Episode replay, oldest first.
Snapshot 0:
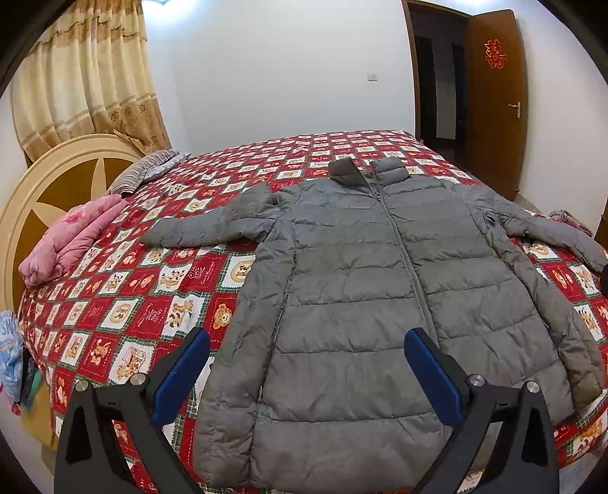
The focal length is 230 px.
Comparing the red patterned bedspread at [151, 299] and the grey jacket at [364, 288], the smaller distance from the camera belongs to the grey jacket.
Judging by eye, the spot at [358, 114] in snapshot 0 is 193.7 centimeters from the camera.
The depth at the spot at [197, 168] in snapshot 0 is 111.2 centimeters.
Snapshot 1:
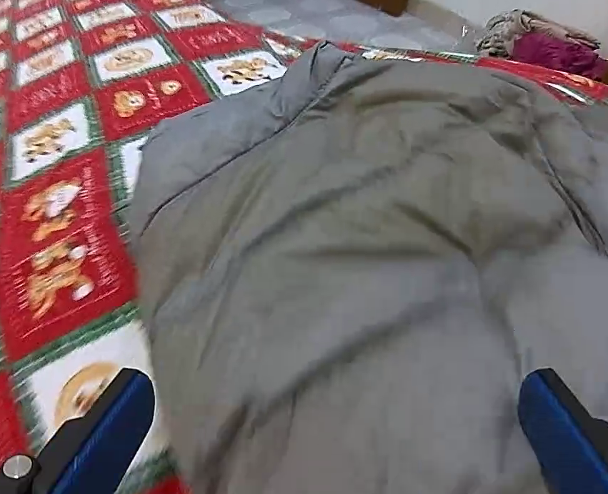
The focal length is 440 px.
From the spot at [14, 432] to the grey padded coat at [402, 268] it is 20.7 centimeters.
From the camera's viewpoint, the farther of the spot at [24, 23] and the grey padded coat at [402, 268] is the spot at [24, 23].
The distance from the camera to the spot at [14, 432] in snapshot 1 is 17.7 centimeters.
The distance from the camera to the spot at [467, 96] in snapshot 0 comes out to 171.8 centimeters.
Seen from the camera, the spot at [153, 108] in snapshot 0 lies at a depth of 138.2 centimeters.
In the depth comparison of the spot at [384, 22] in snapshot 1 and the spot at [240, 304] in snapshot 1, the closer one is the spot at [240, 304] in snapshot 1.
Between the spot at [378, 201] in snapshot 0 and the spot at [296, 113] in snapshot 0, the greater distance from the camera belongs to the spot at [296, 113] in snapshot 0.
